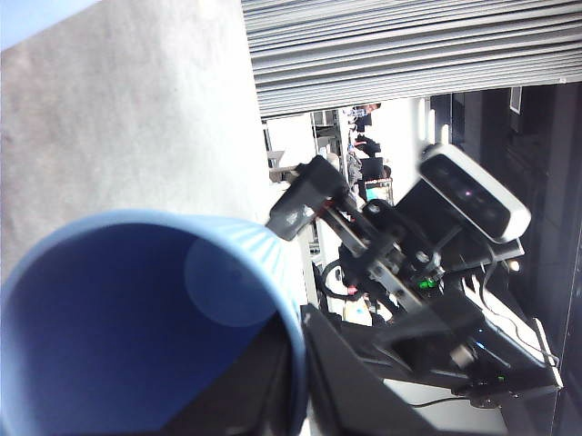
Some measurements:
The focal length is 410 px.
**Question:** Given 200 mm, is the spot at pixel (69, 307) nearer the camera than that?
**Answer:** Yes.

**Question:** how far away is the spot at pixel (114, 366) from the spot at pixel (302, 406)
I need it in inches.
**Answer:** Approx. 2.7 in.

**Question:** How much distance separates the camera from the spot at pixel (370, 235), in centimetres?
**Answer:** Approx. 30.7 cm.

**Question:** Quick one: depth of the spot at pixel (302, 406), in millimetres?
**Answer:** Approx. 93 mm.

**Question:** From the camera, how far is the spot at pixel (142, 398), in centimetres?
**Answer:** Approx. 12.9 cm.

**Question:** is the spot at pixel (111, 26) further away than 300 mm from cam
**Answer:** Yes.

